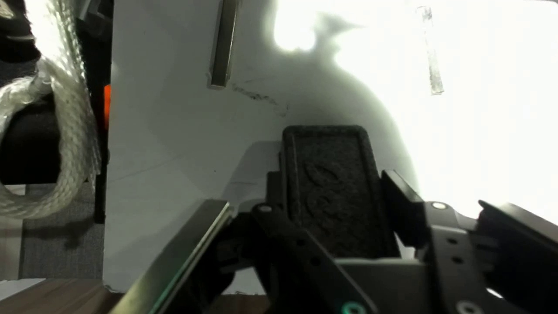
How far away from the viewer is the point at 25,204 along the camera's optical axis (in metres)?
0.24

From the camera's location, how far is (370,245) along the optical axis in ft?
0.48

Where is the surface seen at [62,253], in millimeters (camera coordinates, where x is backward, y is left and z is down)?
(-1140, 767, 344)

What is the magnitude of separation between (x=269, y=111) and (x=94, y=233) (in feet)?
3.90

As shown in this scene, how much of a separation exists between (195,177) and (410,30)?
0.17 meters

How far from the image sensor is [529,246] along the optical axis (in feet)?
0.34

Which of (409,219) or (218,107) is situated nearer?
(409,219)

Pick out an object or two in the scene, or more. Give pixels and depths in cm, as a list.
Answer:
- braided sleeve (72, 114): 21.4 cm
- small white tabletop (165, 131): 20.8 cm
- eraser (329, 174): 17.0 cm

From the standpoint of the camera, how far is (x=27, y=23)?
24.7 cm

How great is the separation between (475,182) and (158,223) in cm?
20.5

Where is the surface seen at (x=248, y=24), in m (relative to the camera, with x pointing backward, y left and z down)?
(-0.213, 0.020, -0.088)

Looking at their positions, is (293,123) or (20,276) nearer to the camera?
(293,123)

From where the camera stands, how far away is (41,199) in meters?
0.24

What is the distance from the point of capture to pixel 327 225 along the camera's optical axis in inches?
5.98

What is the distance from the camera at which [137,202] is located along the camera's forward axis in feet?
0.68

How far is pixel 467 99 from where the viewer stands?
0.21 meters

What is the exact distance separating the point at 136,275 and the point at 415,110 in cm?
20.8
